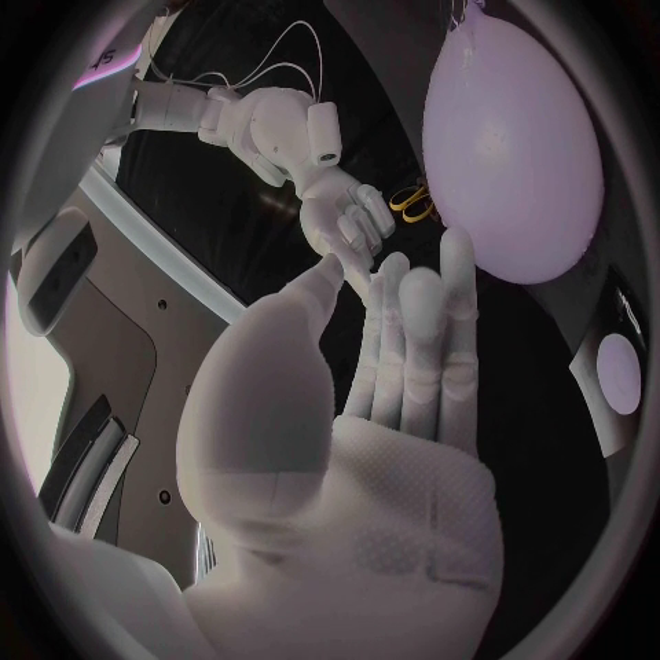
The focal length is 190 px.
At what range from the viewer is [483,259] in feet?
0.38

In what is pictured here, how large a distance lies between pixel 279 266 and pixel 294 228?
0.28 metres

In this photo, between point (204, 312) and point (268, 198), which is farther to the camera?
point (204, 312)

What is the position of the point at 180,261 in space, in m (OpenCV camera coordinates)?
(-1.166, -0.428, 1.119)

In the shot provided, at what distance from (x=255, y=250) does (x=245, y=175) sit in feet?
1.39

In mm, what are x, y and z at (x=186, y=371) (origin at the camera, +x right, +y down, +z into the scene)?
(-996, 222, 1033)

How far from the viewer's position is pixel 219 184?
813mm

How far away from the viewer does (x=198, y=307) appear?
3.942 ft

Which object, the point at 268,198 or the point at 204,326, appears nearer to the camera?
the point at 268,198

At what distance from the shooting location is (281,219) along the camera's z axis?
97.0 cm

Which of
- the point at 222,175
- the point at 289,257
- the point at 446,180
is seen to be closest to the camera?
the point at 446,180

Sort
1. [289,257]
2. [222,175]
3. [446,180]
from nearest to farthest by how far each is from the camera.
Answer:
[446,180]
[222,175]
[289,257]

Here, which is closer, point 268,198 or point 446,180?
point 446,180

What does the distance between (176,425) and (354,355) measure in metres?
1.16

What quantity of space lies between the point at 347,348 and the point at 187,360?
1094 mm

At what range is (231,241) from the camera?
1.09m

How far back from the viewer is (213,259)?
1.20 meters

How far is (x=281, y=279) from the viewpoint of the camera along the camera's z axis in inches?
51.36

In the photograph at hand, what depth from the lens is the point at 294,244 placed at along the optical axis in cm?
109.1

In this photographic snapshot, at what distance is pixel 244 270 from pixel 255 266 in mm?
108

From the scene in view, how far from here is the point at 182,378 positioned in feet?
3.27

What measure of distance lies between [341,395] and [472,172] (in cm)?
75.5

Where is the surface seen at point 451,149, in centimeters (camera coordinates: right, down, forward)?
(7.7, -9.5, 8.4)
